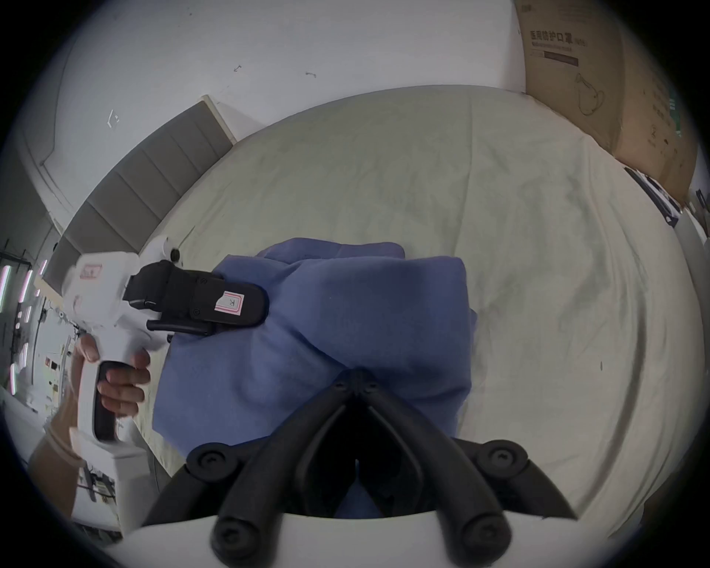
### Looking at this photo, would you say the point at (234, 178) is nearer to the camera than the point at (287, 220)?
No

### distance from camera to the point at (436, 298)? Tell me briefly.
Estimated at 114 millimeters.

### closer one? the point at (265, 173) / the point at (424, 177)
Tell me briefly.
I'd say the point at (424, 177).

